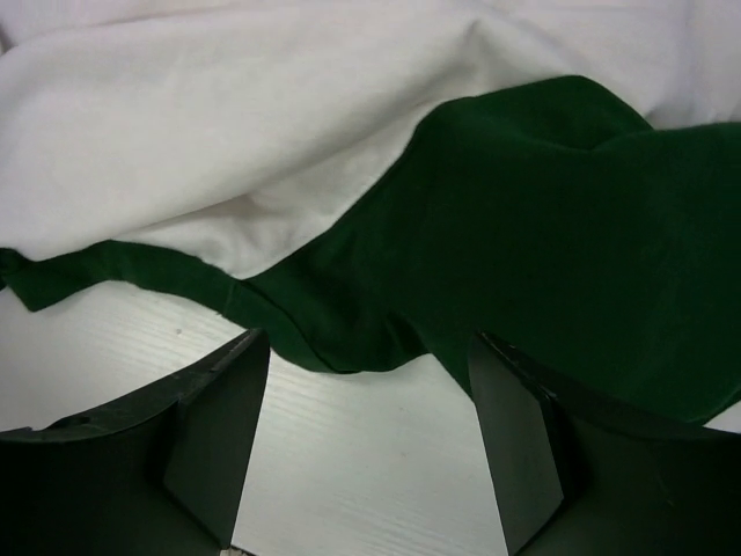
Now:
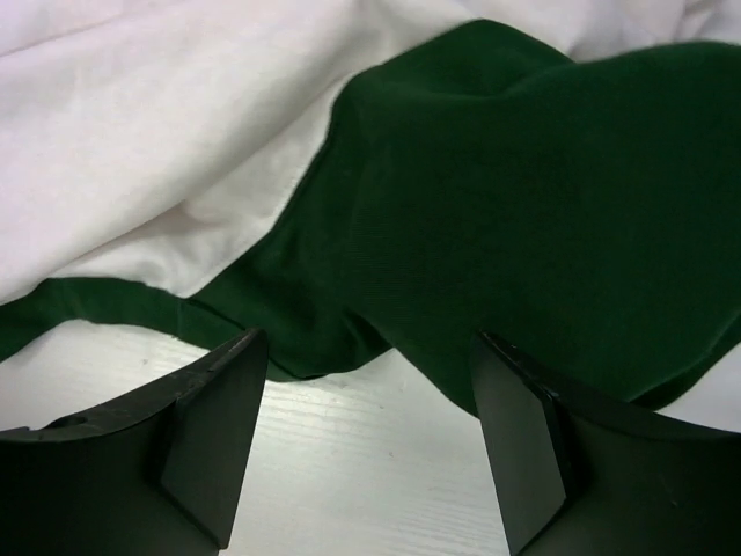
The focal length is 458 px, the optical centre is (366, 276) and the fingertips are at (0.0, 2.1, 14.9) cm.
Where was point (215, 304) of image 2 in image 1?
[267, 290]
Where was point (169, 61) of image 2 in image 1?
[271, 58]
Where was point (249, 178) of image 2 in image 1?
[322, 178]
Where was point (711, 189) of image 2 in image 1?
out of view
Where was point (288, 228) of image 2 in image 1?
[347, 230]
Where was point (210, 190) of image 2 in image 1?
[281, 182]
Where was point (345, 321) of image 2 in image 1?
[387, 324]
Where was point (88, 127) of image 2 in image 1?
[180, 105]
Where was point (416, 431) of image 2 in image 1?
[432, 435]
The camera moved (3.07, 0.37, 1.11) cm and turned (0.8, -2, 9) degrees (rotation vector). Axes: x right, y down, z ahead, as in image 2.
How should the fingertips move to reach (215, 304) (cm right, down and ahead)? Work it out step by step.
In image 1: (267, 290)
Lens distortion: small
Without the rotation = (267, 290) rotated by (-0.8, 2, -9) degrees = (287, 310)
Disparity in x = 287 - 215 = 72 px
Pixels from centre = 287 - 366 = -79 px
Depth = (focal length * move right - pixels from centre * move ahead) / disparity = (458 * 3.07 - (-79) * 1.11) / 72 = (1406.06 - (-87.69)) / 72 = 1493.75 / 72 = 20.7 cm
Right of the camera = (x - centre x) * depth / focal length = (215 - 366) * 20.7 / 458 = -6.8 cm
Down from the camera = (y - centre y) * depth / focal length = (304 - 276) * 20.7 / 458 = 1.3 cm
Offset = (right, down, depth) - fingertips = (-6.8, 1.3, 20.7) - (0.0, 2.1, 14.9) = (-6.8, -0.8, 5.8) cm
Between the fingers? no
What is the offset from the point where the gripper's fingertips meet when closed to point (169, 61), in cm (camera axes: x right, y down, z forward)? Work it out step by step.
In image 1: (271, 58)
Lens distortion: small
Without the rotation = (271, 58) rotated by (-0.8, 2, -9) degrees = (256, 83)
Disparity in x = 256 - 169 = 87 px
Pixels from centre = 256 - 366 = -110 px
Depth = (focal length * move right - pixels from centre * move ahead) / disparity = (458 * 3.07 - (-110) * 1.11) / 87 = (1406.06 - (-122.1)) / 87 = 1528.16 / 87 = 17.6 cm
Right of the camera = (x - centre x) * depth / focal length = (169 - 366) * 17.6 / 458 = -7.6 cm
Down from the camera = (y - centre y) * depth / focal length = (61 - 276) * 17.6 / 458 = -8.3 cm
Offset = (right, down, depth) - fingertips = (-7.6, -8.3, 17.6) - (0.0, 2.1, 14.9) = (-7.6, -10.4, 2.7) cm
Between the fingers? no
